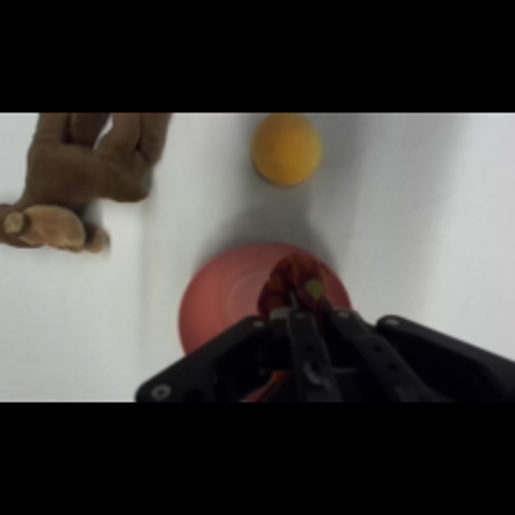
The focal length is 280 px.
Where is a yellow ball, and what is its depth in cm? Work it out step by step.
Position in the image: (286, 148)
Edge pixels: (254, 149), (320, 149)
Apparent size = 320 − 254 = 66 px
Physical size ≈ 6.1 cm
Depth = focal length × physical size ÷ apparent size = 280 × 6.1 ÷ 66 = 25.9 cm
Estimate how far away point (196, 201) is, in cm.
31.1
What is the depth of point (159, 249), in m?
0.323
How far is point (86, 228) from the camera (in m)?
0.299
